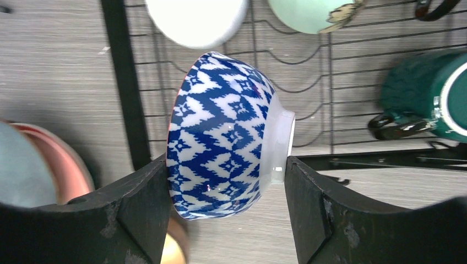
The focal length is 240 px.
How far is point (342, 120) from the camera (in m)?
0.312
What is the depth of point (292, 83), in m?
0.320
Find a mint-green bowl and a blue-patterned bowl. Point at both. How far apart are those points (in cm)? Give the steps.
Mint-green bowl: at (303, 14), depth ≈ 24.9 cm
Blue-patterned bowl: at (226, 137), depth ≈ 11.6 cm
Offset across the image ≈ 14.9 cm
Depth offset = 24.9 − 11.6 = 13.3 cm
Total distance = √(offset across the image² + depth offset²) = √(14.9² + 13.3²) = 20.0 cm
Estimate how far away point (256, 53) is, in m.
0.317
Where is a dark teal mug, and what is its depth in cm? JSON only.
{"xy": [429, 97], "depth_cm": 20.7}
